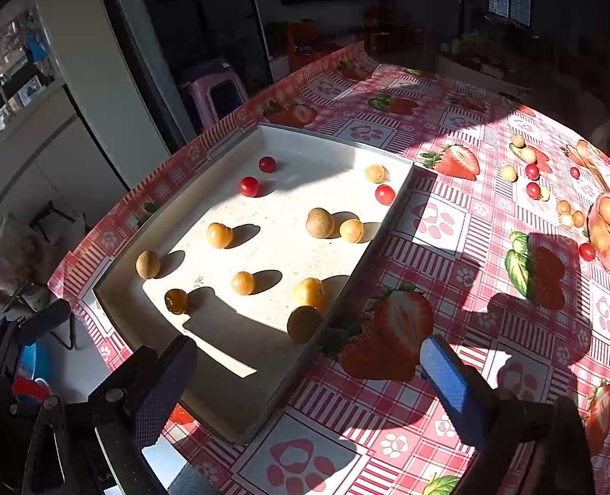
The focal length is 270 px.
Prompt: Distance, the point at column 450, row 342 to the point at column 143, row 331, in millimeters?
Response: 268 millimeters

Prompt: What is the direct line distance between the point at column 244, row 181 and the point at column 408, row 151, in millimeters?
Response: 211 millimeters

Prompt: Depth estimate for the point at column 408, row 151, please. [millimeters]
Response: 315 millimeters

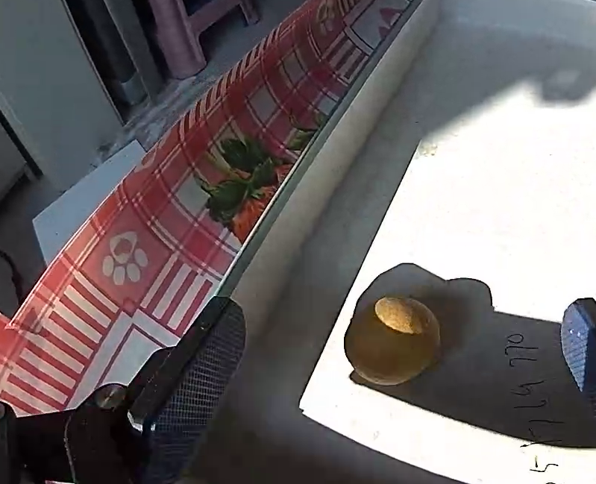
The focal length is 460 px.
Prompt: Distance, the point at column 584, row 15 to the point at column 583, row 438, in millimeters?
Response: 234 millimeters

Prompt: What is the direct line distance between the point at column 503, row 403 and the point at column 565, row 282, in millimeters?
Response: 51 millimeters

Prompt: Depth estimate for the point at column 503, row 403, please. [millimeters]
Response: 127 millimeters

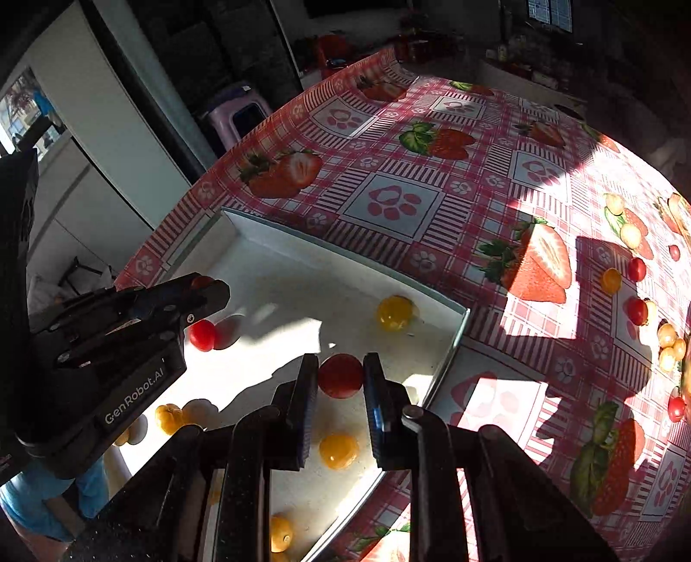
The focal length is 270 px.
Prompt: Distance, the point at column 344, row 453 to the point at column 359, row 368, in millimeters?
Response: 48 millimeters

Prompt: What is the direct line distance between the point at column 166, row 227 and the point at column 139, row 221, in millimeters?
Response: 1162 millimeters

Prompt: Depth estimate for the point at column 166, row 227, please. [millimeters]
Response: 204 millimeters

